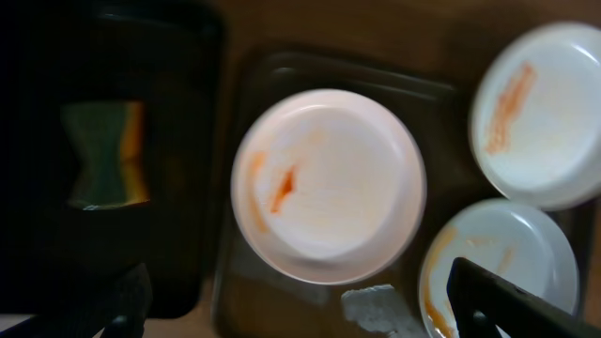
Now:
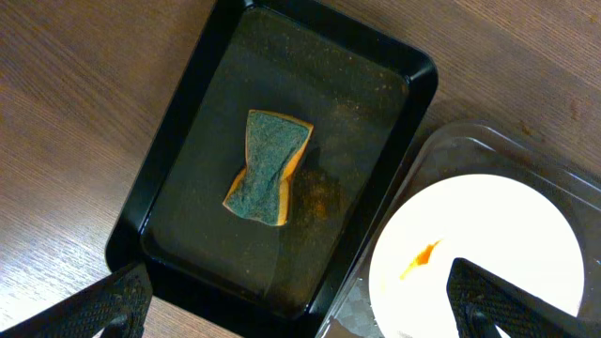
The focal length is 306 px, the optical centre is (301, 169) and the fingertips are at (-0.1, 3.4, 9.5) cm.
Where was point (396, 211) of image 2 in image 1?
[236, 153]
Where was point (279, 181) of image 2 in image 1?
[118, 164]
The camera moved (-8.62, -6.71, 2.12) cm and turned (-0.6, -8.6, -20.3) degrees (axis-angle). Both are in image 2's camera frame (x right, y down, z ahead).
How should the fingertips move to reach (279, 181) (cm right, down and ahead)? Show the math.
Same point in image 1: (118, 164)
Lens distortion: small
With the camera's turn undone = (118, 164) rotated by (0.6, 8.6, 20.3) degrees = (187, 110)
Parallax in x = 187 - 279 = -92 px
Pixels from centre = 187 - 301 = -114 px
Depth = (focal length * move right - pixels from centre * move ahead) / parallax = (306 * (-8.62) - (-114) * 2.12) / (-92) = (-2637.72 - (-241.68)) / (-92) = -2396.04 / (-92) = 26.0 cm
Right of the camera = (x - centre x) * depth / focal length = (279 - 301) * 26.0 / 306 = -1.9 cm
Down from the camera = (y - centre y) * depth / focal length = (181 - 169) * 26.0 / 306 = 1.0 cm
Offset = (right, down, depth) - fingertips = (-1.9, 1.0, 26.0) - (-0.1, 3.4, 9.5) = (-1.8, -2.4, 16.5) cm
Between the fingers? no
